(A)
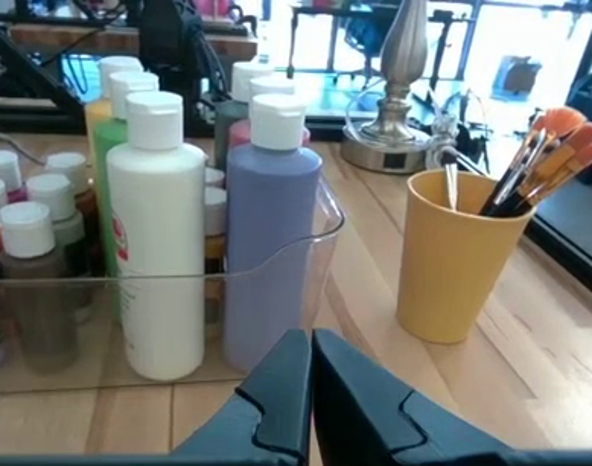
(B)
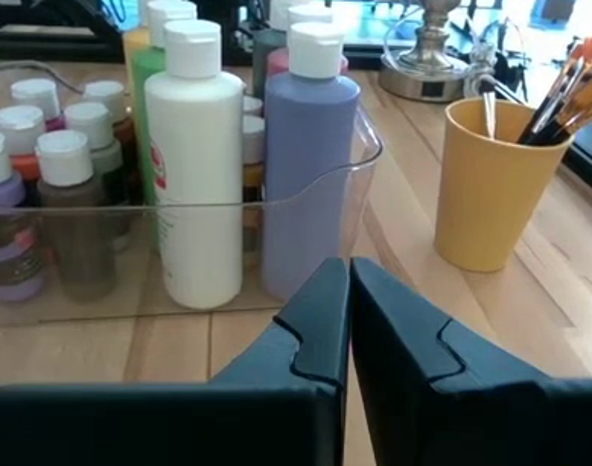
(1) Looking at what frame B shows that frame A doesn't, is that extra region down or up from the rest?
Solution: Down.
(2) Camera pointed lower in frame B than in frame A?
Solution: Yes.
